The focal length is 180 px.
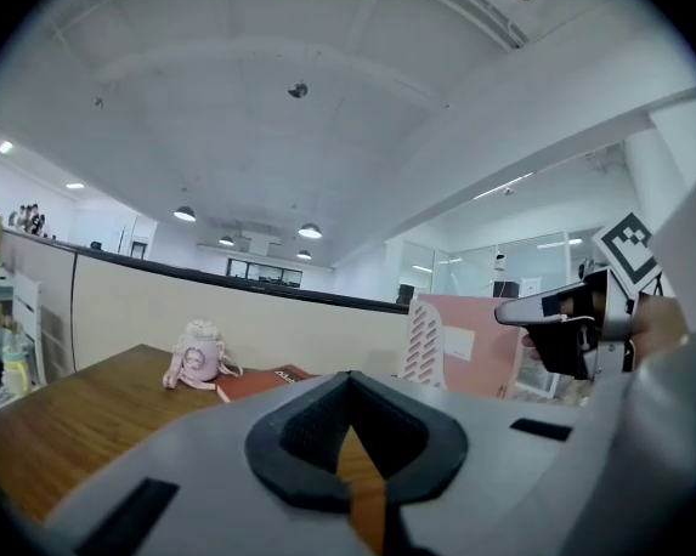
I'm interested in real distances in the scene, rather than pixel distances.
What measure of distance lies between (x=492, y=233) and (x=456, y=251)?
37.98 inches

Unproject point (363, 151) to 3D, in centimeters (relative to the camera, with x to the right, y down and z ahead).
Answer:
(28.9, -228.4, 290.7)

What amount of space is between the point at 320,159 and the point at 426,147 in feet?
6.867

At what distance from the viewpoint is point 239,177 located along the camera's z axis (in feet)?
12.574

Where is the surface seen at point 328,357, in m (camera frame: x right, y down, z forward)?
(-0.066, 0.275, 0.601)

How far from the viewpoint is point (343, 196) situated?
14.481ft

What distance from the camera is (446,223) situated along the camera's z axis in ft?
12.833

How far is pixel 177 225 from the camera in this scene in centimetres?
476.0

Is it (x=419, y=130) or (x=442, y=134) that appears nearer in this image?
(x=442, y=134)

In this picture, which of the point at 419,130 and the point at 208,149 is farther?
the point at 208,149

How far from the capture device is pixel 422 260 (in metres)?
3.971

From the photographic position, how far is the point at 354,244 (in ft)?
14.740

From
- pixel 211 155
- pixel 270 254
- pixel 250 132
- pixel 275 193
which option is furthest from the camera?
pixel 270 254

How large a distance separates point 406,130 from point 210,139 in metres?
3.603

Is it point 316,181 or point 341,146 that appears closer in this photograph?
point 341,146

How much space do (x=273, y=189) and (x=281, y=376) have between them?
496.1 centimetres

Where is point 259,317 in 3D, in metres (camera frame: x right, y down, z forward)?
(-0.281, 0.126, 0.541)

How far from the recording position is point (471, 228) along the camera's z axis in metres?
3.306

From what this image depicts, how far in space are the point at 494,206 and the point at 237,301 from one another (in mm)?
4017

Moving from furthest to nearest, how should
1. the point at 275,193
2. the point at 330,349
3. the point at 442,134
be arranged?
the point at 275,193 > the point at 442,134 > the point at 330,349

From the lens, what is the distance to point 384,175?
334.5cm

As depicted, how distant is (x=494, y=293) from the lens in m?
1.143

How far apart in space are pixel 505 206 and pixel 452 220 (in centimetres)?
134.6
